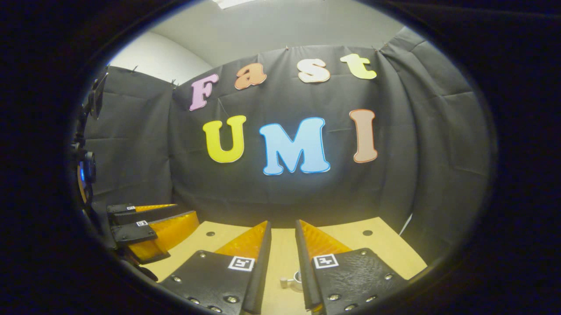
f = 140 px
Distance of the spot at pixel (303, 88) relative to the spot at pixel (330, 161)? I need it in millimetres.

475 mm

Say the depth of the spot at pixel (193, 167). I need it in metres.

0.807 m

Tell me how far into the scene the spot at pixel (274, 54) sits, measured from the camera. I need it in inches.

29.0 in

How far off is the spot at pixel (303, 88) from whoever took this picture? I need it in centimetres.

68.2 cm

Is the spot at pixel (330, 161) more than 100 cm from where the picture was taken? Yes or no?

no

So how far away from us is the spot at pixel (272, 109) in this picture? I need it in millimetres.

717 mm

